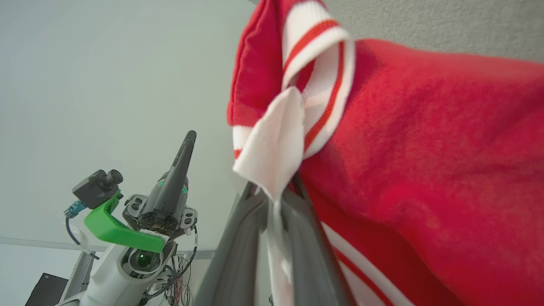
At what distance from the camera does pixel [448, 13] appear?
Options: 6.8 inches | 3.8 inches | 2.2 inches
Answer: 6.8 inches
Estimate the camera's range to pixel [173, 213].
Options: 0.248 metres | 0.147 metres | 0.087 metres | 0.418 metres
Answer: 0.248 metres
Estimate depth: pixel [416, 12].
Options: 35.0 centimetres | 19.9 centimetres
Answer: 19.9 centimetres
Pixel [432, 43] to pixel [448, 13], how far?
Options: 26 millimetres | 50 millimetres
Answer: 26 millimetres
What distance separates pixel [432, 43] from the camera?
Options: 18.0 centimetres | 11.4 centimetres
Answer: 18.0 centimetres
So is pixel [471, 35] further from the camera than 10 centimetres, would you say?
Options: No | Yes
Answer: Yes
